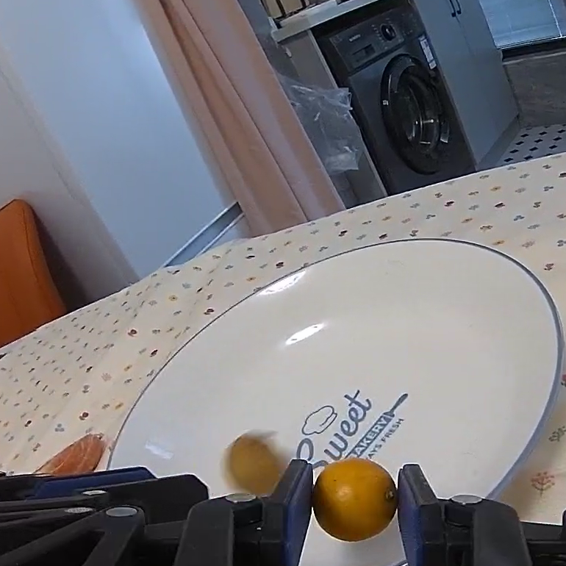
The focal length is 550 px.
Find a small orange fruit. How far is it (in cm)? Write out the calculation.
Position in the image: (356, 503)
Endpoints: (354, 458), (354, 541)
Size in pixels = 541 - 458 = 83 px
Actual size ≈ 2.0 cm
Distance from the camera = focal length * actual size / size in pixels = 550 * 2.0 / 83 = 13.3 cm
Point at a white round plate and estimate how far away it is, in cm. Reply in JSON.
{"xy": [409, 350], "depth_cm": 26.0}
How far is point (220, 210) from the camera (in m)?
1.203
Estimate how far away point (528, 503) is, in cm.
17.2
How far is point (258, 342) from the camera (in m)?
0.297
